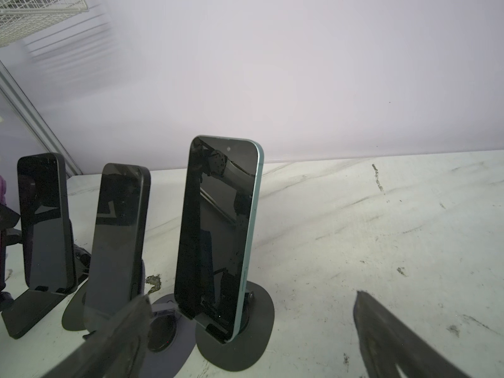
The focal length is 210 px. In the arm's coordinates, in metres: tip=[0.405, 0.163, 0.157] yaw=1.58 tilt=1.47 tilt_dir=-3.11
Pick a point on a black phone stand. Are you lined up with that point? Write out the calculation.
Black phone stand: at (237, 355)
Going straight down, the gripper lands: below the picture
Error right in the picture ≈ -0.044 m
Error up in the picture ≈ 0.037 m
Picture right, in the arm's axes = (cos(yaw), sin(yaw)) = (cos(1.58), sin(1.58)) = (-0.009, 1.000)
Picture up, in the arm's axes = (-sin(yaw), cos(yaw)) = (-1.000, -0.009)
Move = error right × picture right + error up × picture up = -0.044 × (-0.009, 1.000) + 0.037 × (-1.000, -0.009) = (-0.037, -0.044) m
Target = tip + move = (0.405, 0.163) + (-0.037, -0.044) = (0.368, 0.119) m
Distance to move = √((-0.037)² + (-0.044)²) = 0.057 m
Lined up (within 0.02 m)? 0.057 ≥ 0.02, so no
